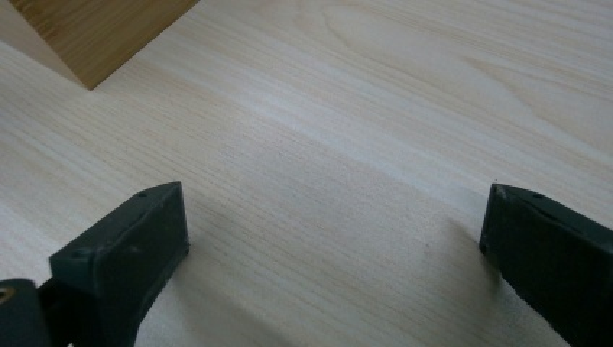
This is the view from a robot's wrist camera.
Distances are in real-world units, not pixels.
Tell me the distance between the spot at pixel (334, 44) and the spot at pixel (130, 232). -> 0.116 meters.
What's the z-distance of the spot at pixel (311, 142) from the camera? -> 0.117 meters.
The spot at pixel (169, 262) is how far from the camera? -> 0.077 meters.
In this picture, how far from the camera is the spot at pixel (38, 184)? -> 0.108 meters.
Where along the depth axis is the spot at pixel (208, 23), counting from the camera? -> 0.146 meters.
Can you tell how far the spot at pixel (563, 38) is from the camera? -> 0.144 meters.
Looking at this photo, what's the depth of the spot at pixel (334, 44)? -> 0.141 meters.
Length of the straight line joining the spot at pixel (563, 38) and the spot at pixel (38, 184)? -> 0.225 meters.
